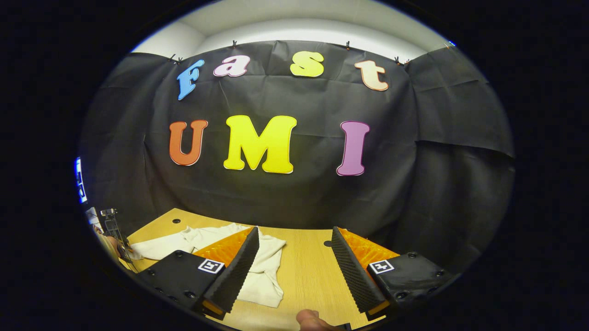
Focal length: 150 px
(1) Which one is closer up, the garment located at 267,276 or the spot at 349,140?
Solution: It's the garment located at 267,276.
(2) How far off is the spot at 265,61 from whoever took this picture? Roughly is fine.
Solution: Somewhere near 0.65 m.
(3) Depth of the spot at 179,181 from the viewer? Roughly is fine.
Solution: 0.69 m from the camera.
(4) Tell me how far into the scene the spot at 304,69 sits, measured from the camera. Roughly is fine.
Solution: I'd say 0.67 m.
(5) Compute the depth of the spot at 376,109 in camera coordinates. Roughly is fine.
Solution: I'd say 0.67 m.
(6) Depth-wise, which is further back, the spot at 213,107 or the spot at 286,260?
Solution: The spot at 213,107, I'd say.
